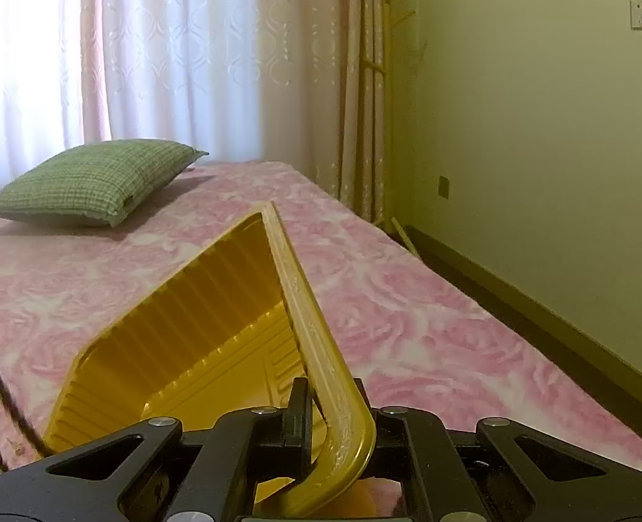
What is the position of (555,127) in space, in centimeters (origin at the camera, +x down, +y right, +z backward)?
(-42.7, 73.7, -130.1)

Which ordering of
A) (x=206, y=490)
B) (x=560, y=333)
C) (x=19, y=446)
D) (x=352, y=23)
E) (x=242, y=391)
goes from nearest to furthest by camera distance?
(x=206, y=490) < (x=242, y=391) < (x=19, y=446) < (x=560, y=333) < (x=352, y=23)

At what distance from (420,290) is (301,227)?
28.5cm

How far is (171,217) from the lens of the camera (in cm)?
89.8

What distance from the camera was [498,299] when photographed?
1719mm

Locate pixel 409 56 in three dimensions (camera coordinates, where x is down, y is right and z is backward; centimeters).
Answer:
(-96.3, 41.1, -201.9)

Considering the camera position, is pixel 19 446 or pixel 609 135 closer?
pixel 19 446

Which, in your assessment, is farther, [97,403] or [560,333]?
[560,333]

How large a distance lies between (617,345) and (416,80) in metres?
1.476

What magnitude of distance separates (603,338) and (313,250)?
1076mm

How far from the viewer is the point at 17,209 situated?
2.766 feet

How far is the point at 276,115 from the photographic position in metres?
1.897

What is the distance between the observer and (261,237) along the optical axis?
322 mm

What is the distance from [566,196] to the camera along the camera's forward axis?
1.310m

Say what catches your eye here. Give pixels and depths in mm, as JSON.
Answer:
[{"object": "yellow wall", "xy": [608, 189], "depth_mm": 1137}, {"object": "pink rose-patterned bed", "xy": [421, 320], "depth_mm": 449}, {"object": "curtains", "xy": [78, 2], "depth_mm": 1477}, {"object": "green checked pillow", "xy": [97, 189], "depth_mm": 820}, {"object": "yellow tray", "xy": [203, 320], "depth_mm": 339}]

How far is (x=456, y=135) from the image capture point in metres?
1.839

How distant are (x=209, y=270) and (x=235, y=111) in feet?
5.459

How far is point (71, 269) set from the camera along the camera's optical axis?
662mm
